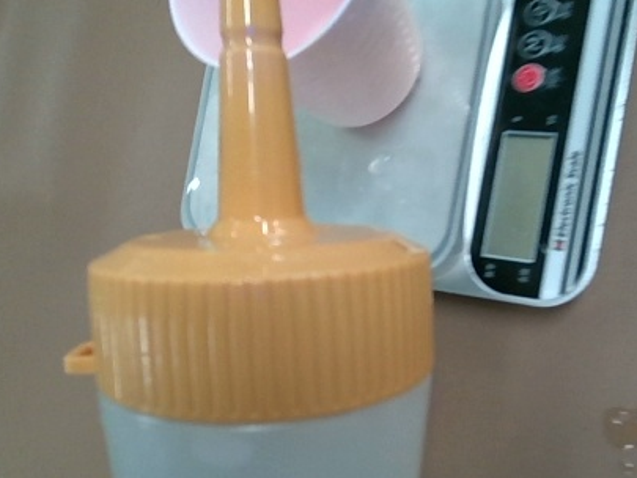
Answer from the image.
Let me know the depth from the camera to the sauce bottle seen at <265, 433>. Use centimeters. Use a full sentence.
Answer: From the viewpoint of this photo, the sauce bottle seen at <265, 433> is 7.4 cm away.
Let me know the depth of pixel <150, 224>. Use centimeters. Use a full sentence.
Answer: From the viewpoint of this photo, pixel <150, 224> is 37.5 cm away.
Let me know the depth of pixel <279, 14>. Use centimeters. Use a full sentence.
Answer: From the viewpoint of this photo, pixel <279, 14> is 9.8 cm away.
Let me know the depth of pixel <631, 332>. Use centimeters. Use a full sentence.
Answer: From the viewpoint of this photo, pixel <631, 332> is 24.2 cm away.
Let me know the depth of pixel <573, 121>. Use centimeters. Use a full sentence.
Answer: From the viewpoint of this photo, pixel <573, 121> is 24.7 cm away.
